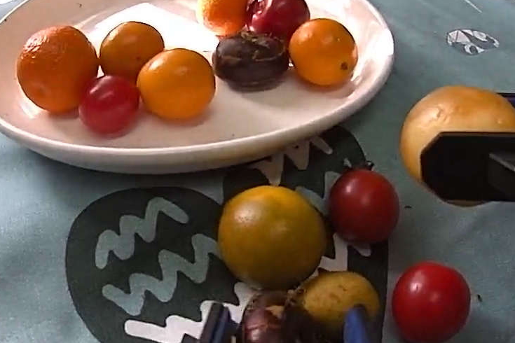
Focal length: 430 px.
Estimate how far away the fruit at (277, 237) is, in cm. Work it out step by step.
Real span: about 3.9 cm
Edge pixels: (218, 237), (327, 237)
Span in pixels = 327 - 218 = 109 px
Depth = focal length * real span / span in pixels = 430 * 3.9 / 109 = 15.4 cm
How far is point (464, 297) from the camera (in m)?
0.145
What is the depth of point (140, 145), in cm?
19.5
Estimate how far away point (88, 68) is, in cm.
19.3
